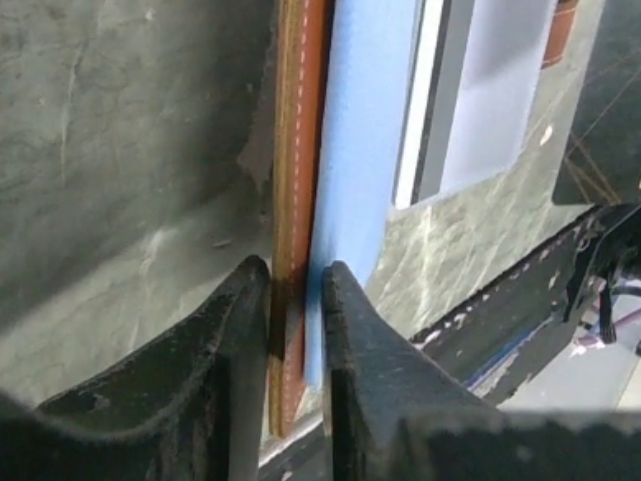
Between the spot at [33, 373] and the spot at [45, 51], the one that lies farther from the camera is the spot at [33, 373].
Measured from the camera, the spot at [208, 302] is 117 mm away.
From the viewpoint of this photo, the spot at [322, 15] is 114 mm away.
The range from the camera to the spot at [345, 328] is 103 mm.
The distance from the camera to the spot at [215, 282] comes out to 183 mm.
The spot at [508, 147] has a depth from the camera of 238 mm.
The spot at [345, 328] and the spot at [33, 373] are 82 mm apart.
